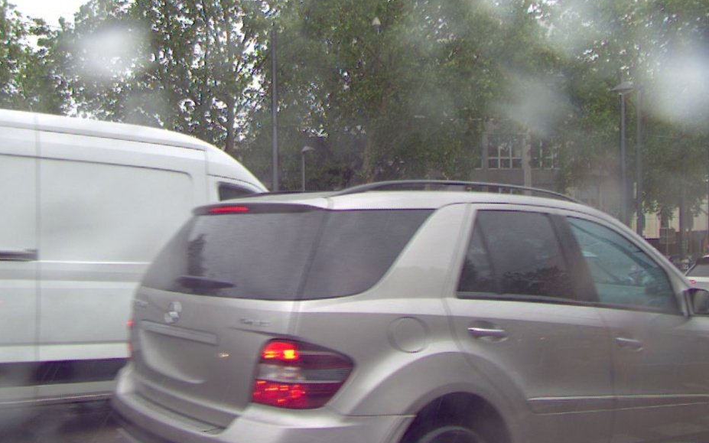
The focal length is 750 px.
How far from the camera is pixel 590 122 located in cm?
5251

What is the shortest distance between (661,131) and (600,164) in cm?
795

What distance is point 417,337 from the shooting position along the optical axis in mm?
3395

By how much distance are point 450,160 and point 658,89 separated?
45.5 feet

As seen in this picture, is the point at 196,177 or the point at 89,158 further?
the point at 196,177

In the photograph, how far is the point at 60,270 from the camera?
5.33 metres

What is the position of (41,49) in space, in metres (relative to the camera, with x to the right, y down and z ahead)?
(-2.26, -1.21, 5.20)

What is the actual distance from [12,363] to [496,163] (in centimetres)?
6394

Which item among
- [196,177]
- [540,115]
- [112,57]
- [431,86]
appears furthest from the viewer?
[540,115]

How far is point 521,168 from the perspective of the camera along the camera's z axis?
67568mm

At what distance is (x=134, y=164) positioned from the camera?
5815 millimetres

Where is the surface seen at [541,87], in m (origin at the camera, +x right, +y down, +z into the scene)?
(11.68, -8.27, 51.87)

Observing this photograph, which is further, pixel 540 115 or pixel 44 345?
pixel 540 115

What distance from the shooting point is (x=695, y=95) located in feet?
167

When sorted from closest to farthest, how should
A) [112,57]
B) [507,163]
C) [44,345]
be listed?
[44,345] < [112,57] < [507,163]

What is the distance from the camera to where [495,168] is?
220 ft

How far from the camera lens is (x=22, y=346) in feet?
16.6

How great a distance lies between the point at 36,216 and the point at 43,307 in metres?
0.65

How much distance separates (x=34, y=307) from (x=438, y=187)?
52694 mm

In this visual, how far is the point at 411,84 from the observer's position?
36.5 m

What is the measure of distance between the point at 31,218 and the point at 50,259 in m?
0.33

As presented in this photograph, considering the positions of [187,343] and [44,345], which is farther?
[44,345]

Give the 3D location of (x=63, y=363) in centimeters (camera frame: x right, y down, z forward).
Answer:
(-216, 102, 532)
